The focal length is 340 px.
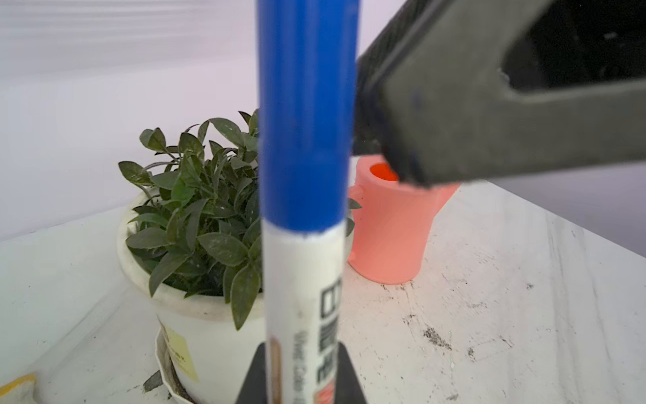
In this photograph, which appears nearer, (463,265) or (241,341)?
(241,341)

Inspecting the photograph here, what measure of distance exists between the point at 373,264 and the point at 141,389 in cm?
24.7

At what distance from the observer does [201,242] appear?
16.0 cm

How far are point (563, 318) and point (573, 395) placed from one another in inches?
3.50

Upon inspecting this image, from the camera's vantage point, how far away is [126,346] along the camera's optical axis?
12.31 inches

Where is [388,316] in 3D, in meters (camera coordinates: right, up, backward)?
(0.067, -0.111, -0.370)

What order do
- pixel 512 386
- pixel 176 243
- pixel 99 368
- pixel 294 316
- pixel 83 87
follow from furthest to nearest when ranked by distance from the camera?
pixel 83 87, pixel 512 386, pixel 99 368, pixel 176 243, pixel 294 316

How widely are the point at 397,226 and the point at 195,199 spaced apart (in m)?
0.226

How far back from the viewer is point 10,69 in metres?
0.330

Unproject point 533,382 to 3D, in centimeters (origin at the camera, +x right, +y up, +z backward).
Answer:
(18.8, -15.0, -33.1)

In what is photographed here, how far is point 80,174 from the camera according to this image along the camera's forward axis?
0.419 m

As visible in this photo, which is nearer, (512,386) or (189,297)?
(189,297)

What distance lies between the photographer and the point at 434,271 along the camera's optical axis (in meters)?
0.432

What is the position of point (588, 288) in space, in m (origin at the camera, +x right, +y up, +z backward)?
(0.314, -0.094, -0.432)

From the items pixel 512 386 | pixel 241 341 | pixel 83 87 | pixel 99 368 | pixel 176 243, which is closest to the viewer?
pixel 176 243

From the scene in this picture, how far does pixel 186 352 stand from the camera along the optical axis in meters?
0.233

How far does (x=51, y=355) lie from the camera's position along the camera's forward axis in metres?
0.298

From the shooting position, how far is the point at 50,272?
368 millimetres

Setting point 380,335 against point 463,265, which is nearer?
point 380,335

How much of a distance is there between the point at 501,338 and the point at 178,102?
47.0cm

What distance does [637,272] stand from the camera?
0.465 metres

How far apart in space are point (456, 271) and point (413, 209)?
0.132m

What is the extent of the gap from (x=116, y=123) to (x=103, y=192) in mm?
94
